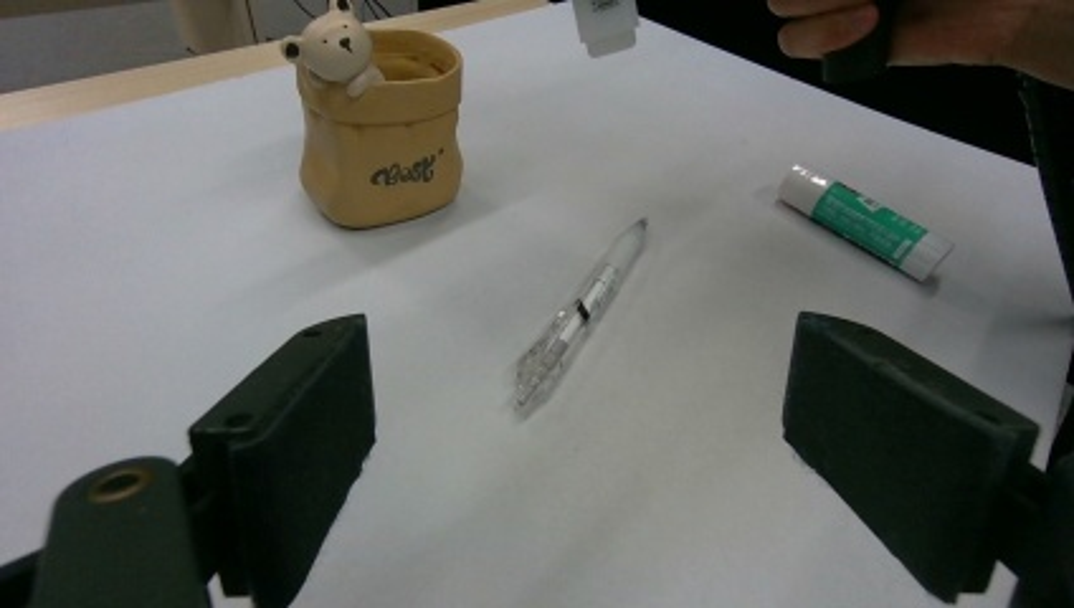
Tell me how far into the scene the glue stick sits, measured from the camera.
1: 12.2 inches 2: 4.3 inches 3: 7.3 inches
1
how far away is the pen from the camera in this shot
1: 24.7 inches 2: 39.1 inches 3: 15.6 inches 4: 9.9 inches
4
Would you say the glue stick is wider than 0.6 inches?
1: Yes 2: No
1
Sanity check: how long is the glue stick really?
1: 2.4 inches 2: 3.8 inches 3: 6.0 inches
2
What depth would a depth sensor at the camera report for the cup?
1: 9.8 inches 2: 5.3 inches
1
